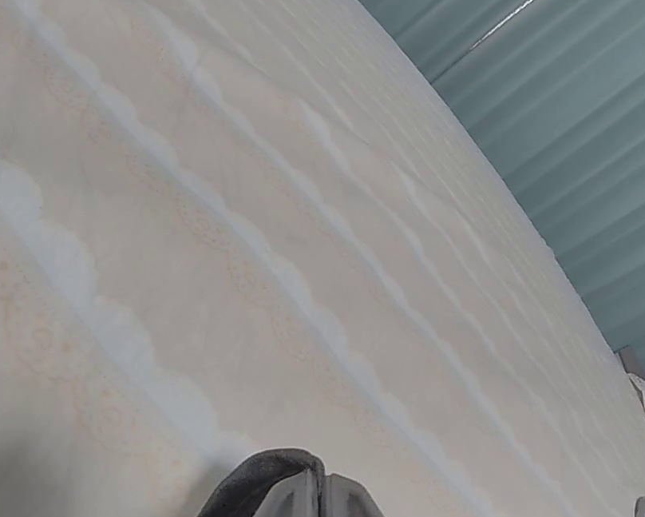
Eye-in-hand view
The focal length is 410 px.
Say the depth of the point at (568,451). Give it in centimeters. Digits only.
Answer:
36.2
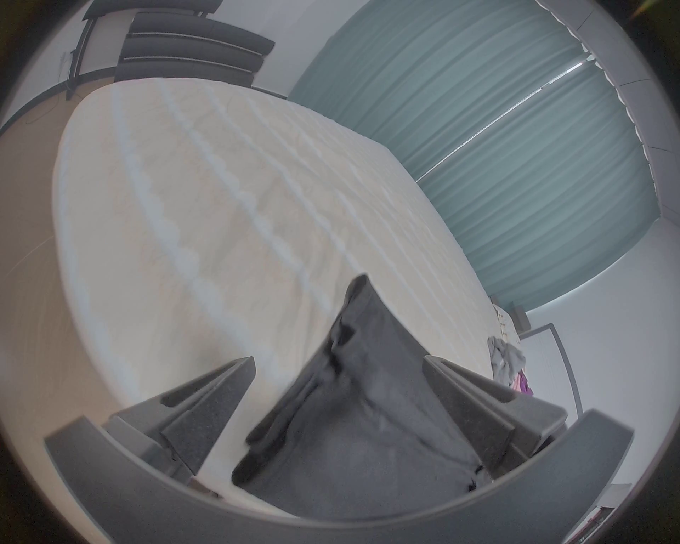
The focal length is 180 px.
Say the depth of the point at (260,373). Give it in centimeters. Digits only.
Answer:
10.8
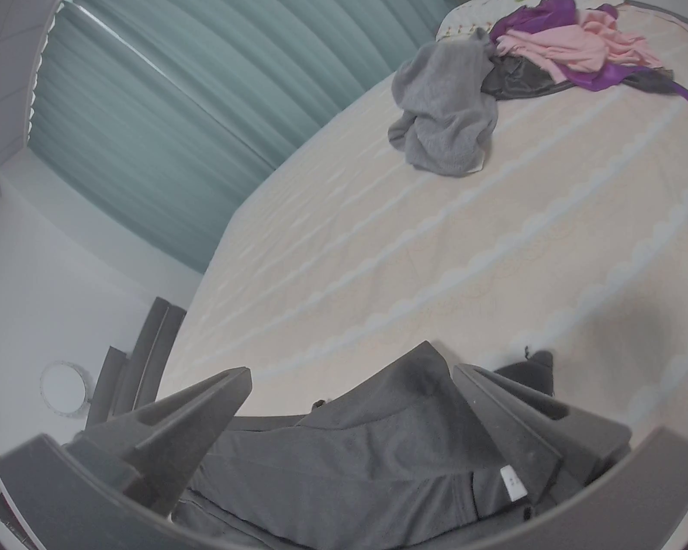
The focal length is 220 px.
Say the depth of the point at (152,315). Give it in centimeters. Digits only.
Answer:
174.4
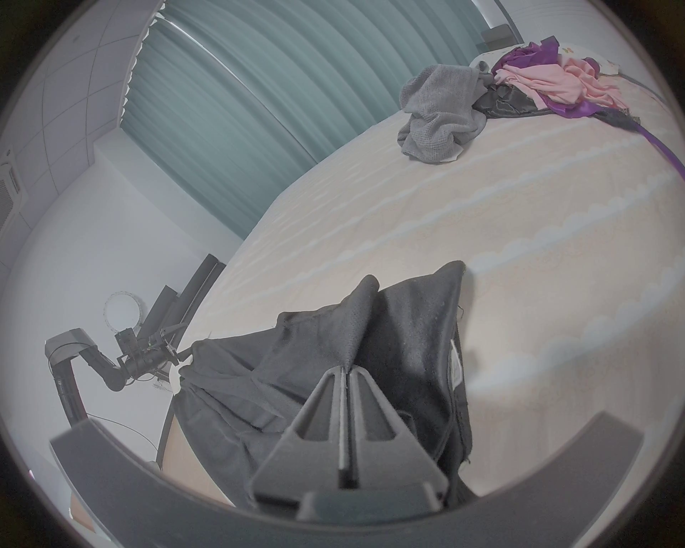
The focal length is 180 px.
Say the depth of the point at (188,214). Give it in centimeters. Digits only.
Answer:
187.3
